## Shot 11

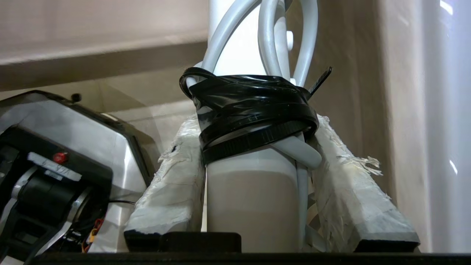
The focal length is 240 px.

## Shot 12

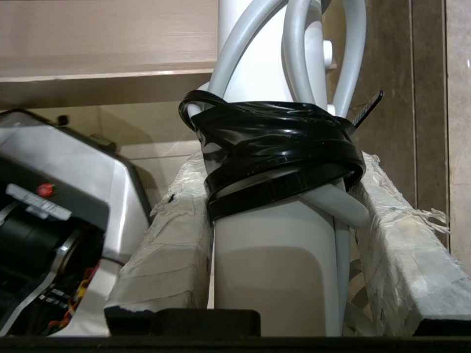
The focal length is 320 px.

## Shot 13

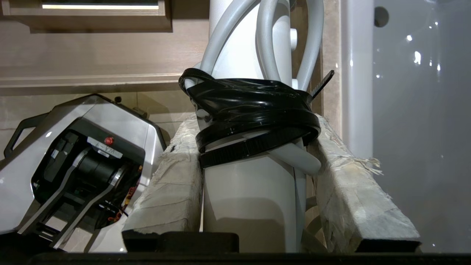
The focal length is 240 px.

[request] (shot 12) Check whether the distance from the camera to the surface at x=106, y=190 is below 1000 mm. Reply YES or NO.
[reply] YES.
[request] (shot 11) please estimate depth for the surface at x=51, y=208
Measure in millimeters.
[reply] About 607 mm.
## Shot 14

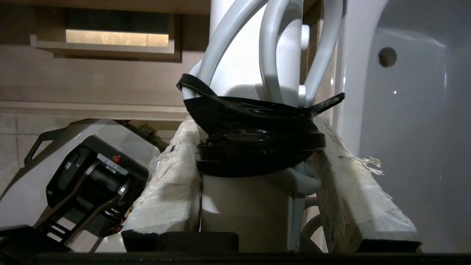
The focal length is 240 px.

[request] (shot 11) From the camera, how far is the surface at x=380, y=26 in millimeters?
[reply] Estimated at 284 mm.
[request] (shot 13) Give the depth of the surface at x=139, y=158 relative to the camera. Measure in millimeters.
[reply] The camera is 838 mm from the surface at x=139, y=158.
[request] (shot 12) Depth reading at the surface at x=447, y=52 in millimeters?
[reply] Looks like 339 mm.
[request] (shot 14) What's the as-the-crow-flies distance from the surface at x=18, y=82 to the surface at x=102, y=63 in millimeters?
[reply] Looks like 291 mm.
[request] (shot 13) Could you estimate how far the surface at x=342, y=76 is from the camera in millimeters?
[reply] It's roughly 535 mm from the lens.
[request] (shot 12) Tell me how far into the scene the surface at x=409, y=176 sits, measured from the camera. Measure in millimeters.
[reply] 403 mm from the camera.
